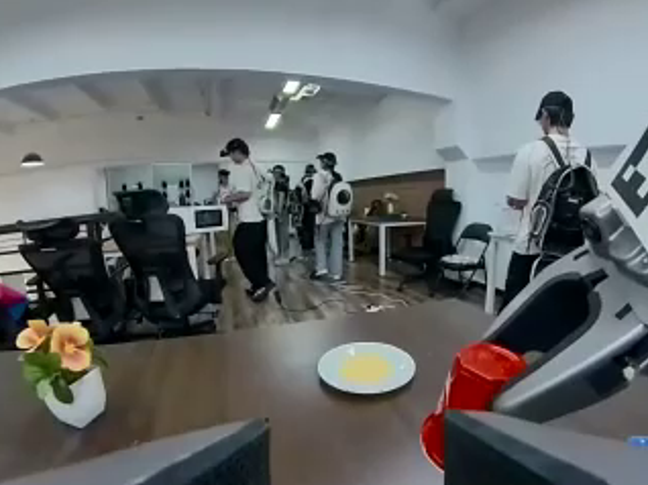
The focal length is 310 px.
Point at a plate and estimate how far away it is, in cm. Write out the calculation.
Location: (367, 369)
Endpoints: (318, 368), (414, 368)
Size in pixels = 414 - 318 = 96 px
Real size ≈ 15.2 cm
Depth = focal length × real size / size in pixels = 310 × 15.2 / 96 = 49.1 cm
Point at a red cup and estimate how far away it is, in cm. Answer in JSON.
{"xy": [479, 371], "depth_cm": 16.7}
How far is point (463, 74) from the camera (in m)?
2.85
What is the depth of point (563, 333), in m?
0.20
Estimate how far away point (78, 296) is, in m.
1.43
